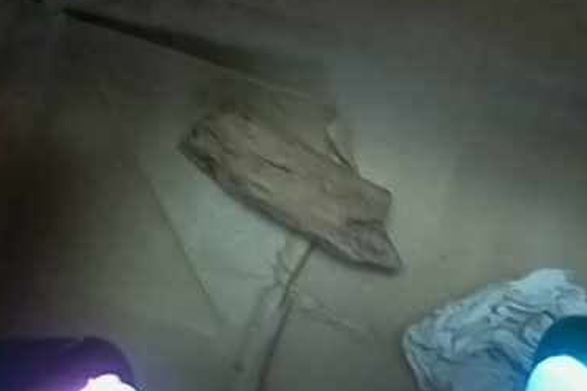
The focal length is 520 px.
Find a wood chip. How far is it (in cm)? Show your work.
Location: (292, 185)
Edges: (193, 129), (389, 236)
Size in pixels = sqrt((389 - 193)^2 + (236 - 129)^2) = 223 px
Actual size ≈ 6.4 cm
Depth = focal length * actual size / size in pixels = 520 * 6.4 / 223 = 14.9 cm
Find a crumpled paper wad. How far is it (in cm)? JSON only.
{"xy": [482, 371], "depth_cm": 12.2}
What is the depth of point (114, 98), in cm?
15.3
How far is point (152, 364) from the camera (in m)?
0.148
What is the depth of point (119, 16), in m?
0.148
